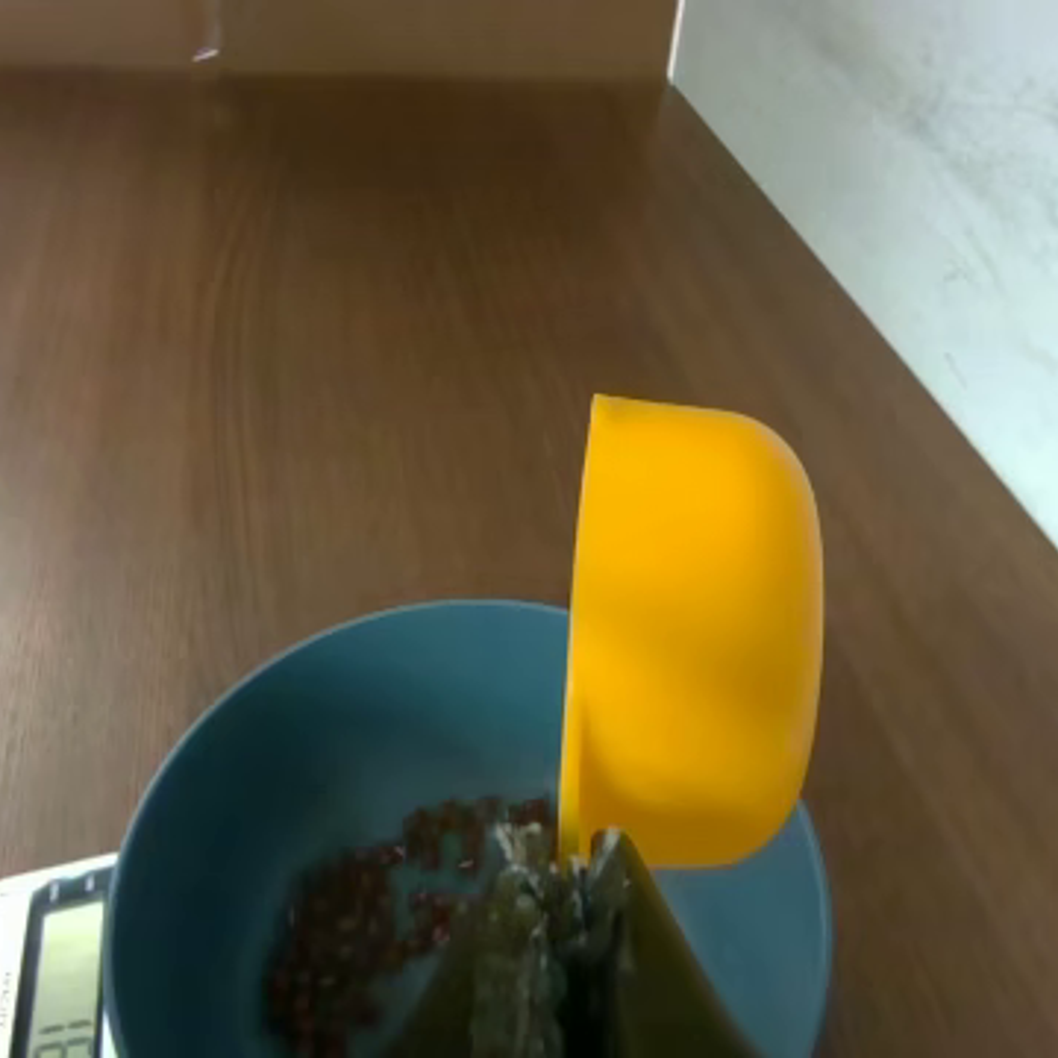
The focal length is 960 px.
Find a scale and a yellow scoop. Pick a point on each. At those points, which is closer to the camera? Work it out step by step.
Scale: pixel (24, 1012), depth ≈ 27.0 cm
Yellow scoop: pixel (697, 598), depth ≈ 11.0 cm
Depths: 11.0 < 27.0
Answer: yellow scoop
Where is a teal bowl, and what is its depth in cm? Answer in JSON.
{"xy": [398, 718], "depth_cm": 29.5}
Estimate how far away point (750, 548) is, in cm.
11.3
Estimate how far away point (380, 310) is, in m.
0.579
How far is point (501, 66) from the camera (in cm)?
87.6
